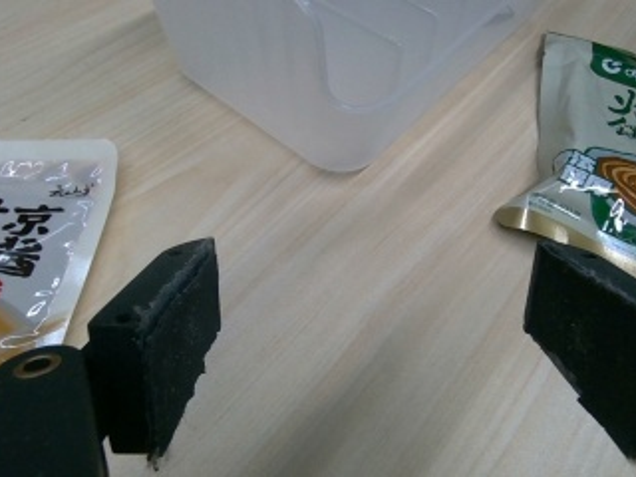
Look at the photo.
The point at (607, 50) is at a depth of 25.8 cm.
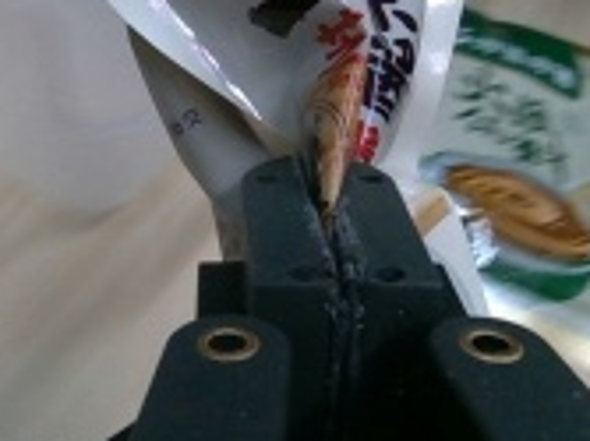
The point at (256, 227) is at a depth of 9.2 cm.
